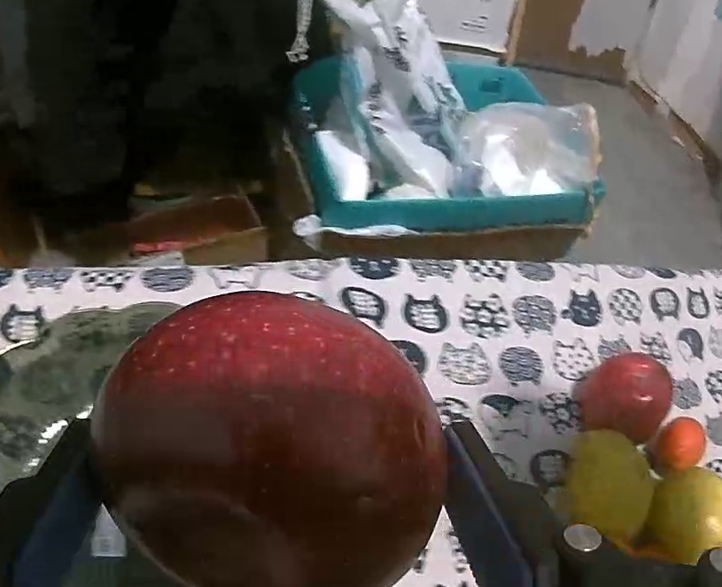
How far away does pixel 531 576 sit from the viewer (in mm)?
71

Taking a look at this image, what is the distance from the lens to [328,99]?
2.164ft

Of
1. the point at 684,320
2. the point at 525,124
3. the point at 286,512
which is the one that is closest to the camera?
the point at 286,512

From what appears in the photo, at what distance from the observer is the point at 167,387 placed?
0.274 feet

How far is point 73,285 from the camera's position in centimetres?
36.8

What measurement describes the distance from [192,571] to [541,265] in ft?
1.39

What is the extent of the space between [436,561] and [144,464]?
26.1 cm

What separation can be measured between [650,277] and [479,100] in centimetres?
40.0

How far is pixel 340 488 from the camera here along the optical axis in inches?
3.25

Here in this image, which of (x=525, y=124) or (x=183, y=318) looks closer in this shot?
(x=183, y=318)

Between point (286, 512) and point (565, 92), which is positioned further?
point (565, 92)

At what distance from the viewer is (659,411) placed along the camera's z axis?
0.35 meters

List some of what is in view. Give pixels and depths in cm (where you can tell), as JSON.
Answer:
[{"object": "green glass plate", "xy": [7, 420]}, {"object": "red apple", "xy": [268, 451], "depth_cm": 8.0}]

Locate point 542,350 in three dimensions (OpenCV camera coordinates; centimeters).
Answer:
(14.9, 4.6, 42.5)

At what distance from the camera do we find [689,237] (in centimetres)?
124.0

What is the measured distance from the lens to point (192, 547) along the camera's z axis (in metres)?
0.08

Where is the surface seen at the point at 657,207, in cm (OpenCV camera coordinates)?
(80.5, -21.8, 129.3)
